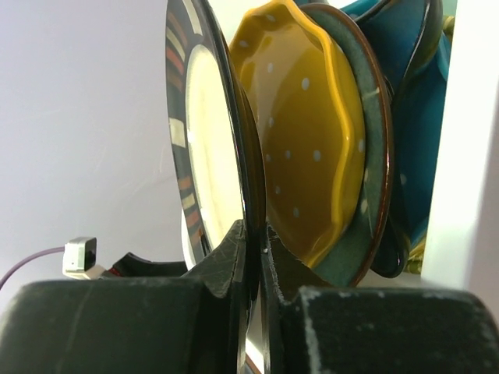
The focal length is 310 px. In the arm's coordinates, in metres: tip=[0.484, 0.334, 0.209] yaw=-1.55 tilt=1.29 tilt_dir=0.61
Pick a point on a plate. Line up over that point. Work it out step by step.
Plate: pixel (295, 74)
Where the gripper would land: (331, 225)
Offset right in the picture ≈ -0.027 m
Offset up in the picture ≈ 0.097 m
Picture right, in the arm's axes = (cos(yaw), sin(yaw)) = (cos(-1.55), sin(-1.55)) = (0.021, -1.000)
Picture up, in the arm's axes = (-sin(yaw), cos(yaw)) = (1.000, 0.021)
Move = offset right · picture right + offset up · picture up = -0.027 · (0.021, -1.000) + 0.097 · (1.000, 0.021) = (0.096, 0.029) m
New position = tip + move = (0.484, 0.334) + (0.096, 0.029) = (0.580, 0.363) m
Distance to move = √(0.096² + 0.029²) = 0.100 m
Lined up to begin with (within 0.02 m)? 0.100 ≥ 0.02, so no
